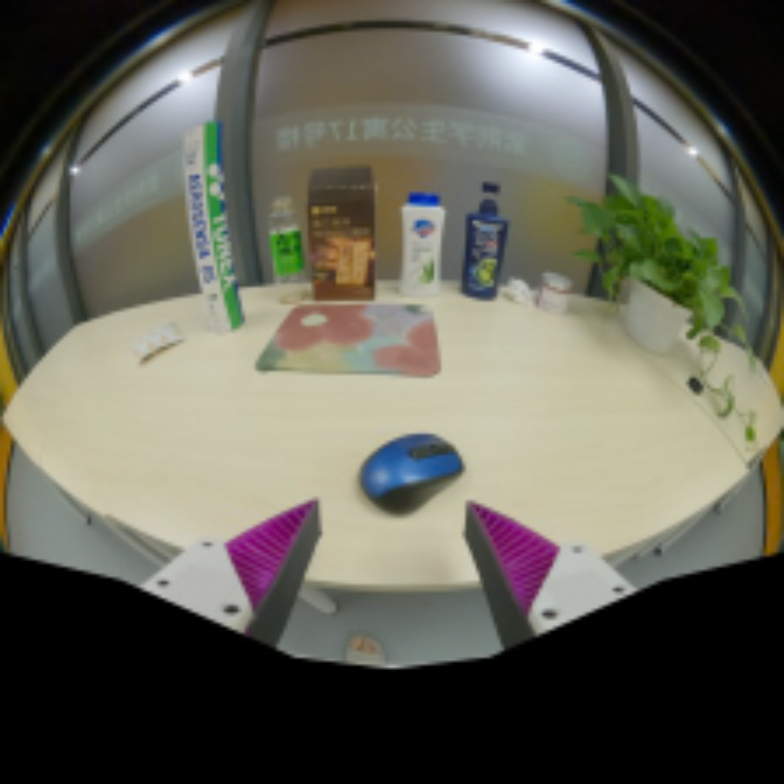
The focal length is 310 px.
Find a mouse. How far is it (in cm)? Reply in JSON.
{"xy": [407, 470], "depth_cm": 23.5}
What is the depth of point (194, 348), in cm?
44.4
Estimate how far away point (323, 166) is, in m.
0.55
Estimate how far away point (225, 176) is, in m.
0.48
